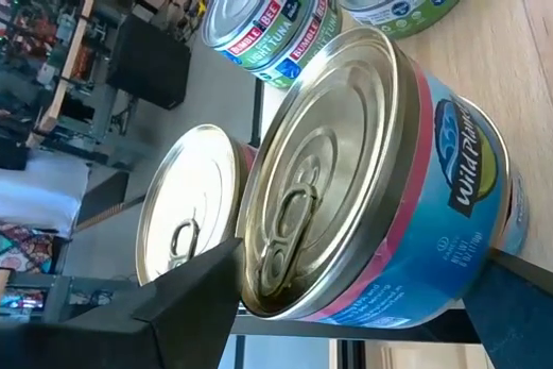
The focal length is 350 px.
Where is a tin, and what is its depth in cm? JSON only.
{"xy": [375, 212], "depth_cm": 7.6}
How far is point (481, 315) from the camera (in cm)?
9.1
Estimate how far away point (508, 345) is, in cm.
8.0
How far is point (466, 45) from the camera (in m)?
0.179
